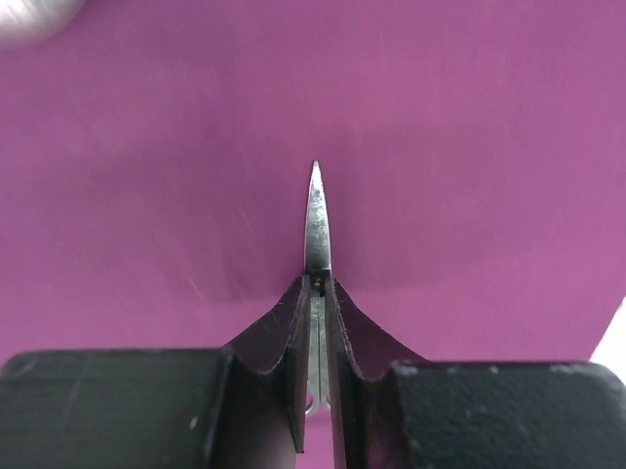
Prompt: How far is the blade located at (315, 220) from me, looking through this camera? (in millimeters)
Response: 135

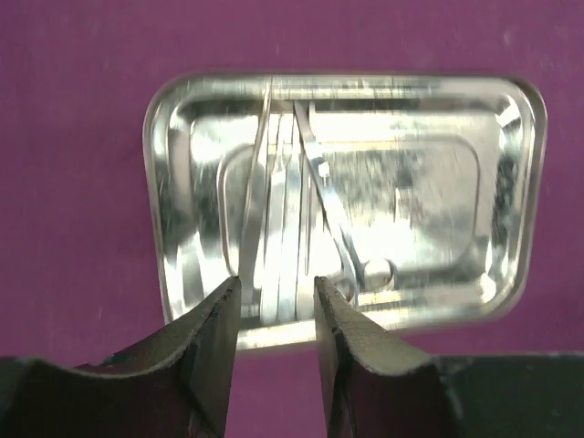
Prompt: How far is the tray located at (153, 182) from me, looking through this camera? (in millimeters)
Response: 201

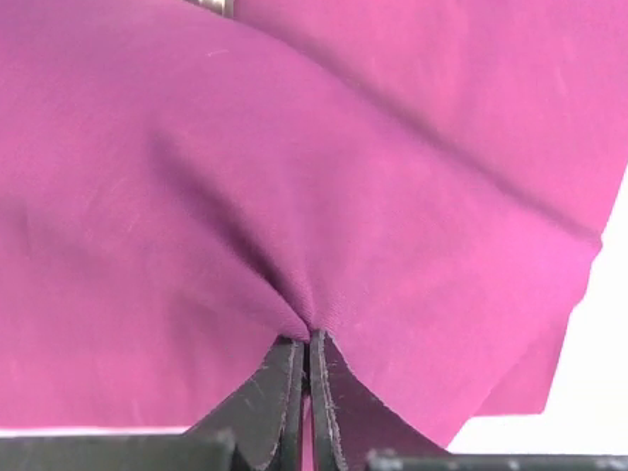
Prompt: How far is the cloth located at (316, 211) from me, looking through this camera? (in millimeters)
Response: 230

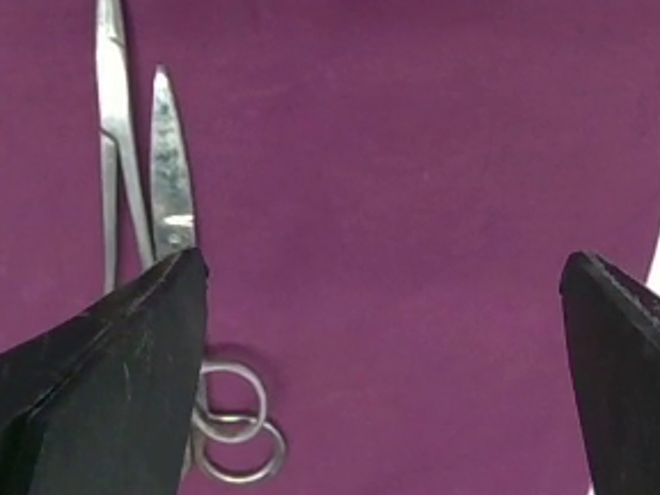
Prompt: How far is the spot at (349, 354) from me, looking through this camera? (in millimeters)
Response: 260

